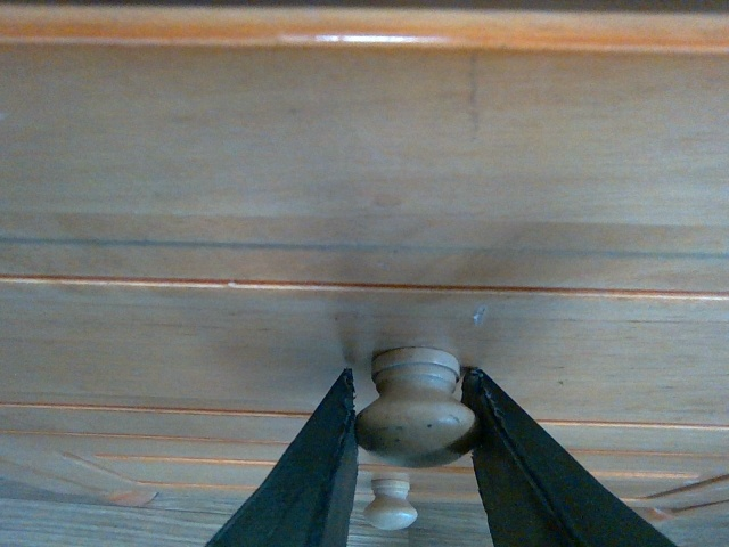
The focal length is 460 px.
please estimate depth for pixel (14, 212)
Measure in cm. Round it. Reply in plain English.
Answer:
The range from the camera to pixel (14, 212) is 6 cm.
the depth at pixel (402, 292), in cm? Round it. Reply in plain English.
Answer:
Along the camera's viewing axis, pixel (402, 292) is 7 cm out.
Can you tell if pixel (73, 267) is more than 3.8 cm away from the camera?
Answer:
Yep
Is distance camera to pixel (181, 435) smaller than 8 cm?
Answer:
Nope
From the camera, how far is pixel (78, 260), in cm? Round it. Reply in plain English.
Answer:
The camera is separated from pixel (78, 260) by 7 cm.
